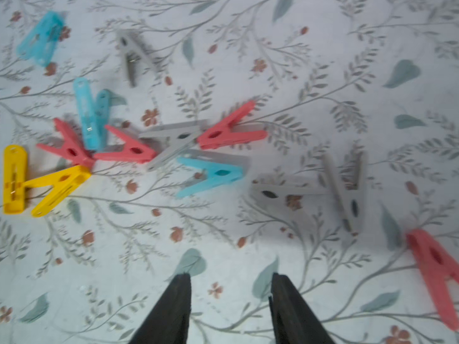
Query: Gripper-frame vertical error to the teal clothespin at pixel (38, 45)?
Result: Target offset 3.8 inches up.
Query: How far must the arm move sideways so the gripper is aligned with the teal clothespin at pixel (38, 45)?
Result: 7.8 inches left, more or less.
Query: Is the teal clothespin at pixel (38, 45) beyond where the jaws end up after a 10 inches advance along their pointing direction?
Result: Nope.
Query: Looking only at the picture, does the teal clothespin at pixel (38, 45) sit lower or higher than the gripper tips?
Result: The teal clothespin at pixel (38, 45) is higher in the picture.
